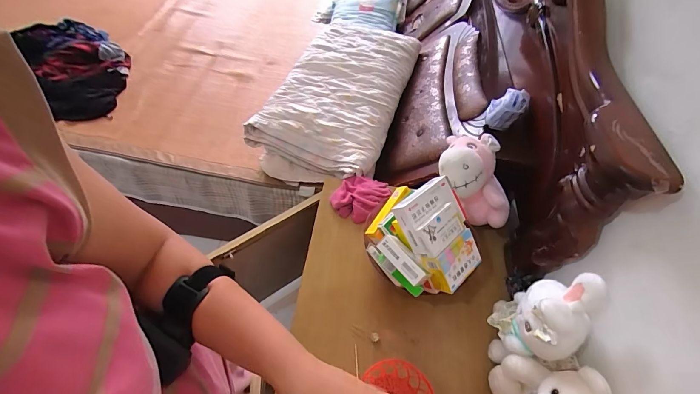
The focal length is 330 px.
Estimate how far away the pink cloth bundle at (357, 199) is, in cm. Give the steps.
Edge pixels: (374, 179), (341, 216)
Actual size ≈ 13.1 cm
Size in the image = √((374 - 341)² + (216 - 179)²) = 50 px
Depth = focal length × actual size / size in the image = 330 × 13.1 / 50 = 86.5 cm
